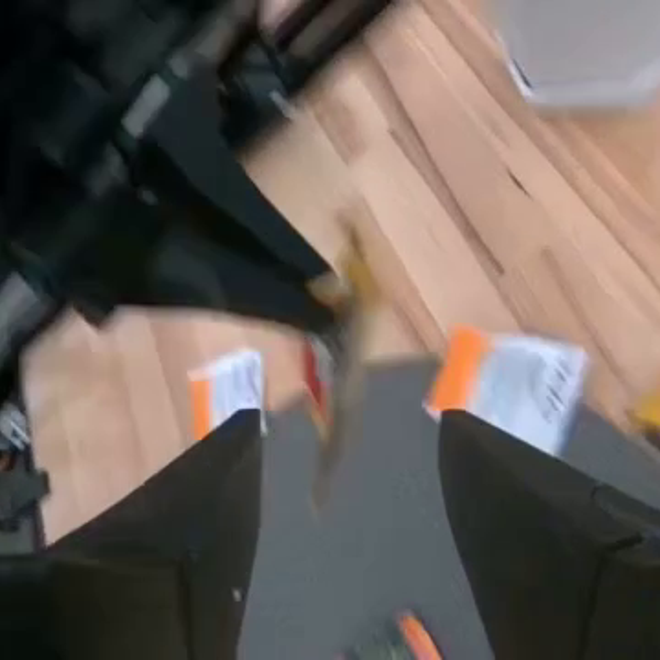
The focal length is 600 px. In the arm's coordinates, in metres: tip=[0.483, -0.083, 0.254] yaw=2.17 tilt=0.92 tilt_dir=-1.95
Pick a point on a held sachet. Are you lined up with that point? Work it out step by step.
Held sachet: at (343, 347)
Going straight down, the gripper lands at: (613, 515)
Gap right in the picture ≈ -0.031 m
Gap up in the picture ≈ 0.037 m
Picture right, in the arm's axes = (cos(yaw), sin(yaw)) = (cos(2.17), sin(2.17)) = (-0.564, 0.826)
Picture up, in the arm's axes = (-sin(yaw), cos(yaw)) = (-0.826, -0.564)
Move = gap right × picture right + gap up × picture up = -0.031 × (-0.564, 0.826) + 0.037 × (-0.826, -0.564) = (-0.013, -0.046) m
New position = tip + move = (0.483, -0.083) + (-0.013, -0.046) = (0.470, -0.129) m
Distance to move = √((-0.013)² + (-0.046)²) = 0.048 m
Lined up (within 0.02 m)? 0.048 ≥ 0.02, so no
